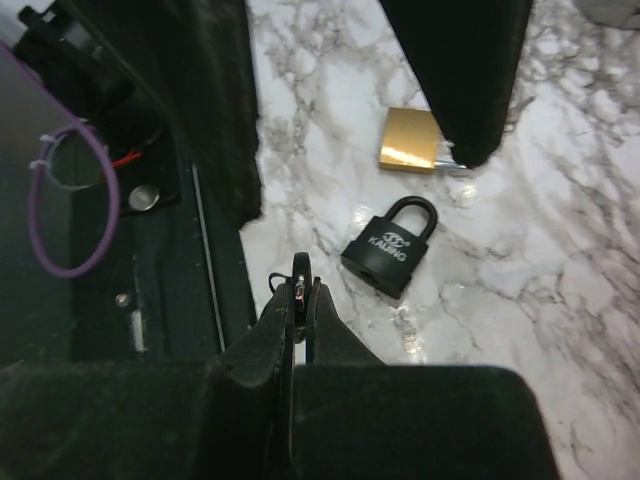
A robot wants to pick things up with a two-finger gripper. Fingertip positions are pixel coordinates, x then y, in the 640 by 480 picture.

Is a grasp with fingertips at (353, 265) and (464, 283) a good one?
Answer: No

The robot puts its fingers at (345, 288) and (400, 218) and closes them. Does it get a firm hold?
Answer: Yes

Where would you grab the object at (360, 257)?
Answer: [[346, 236], [427, 283]]

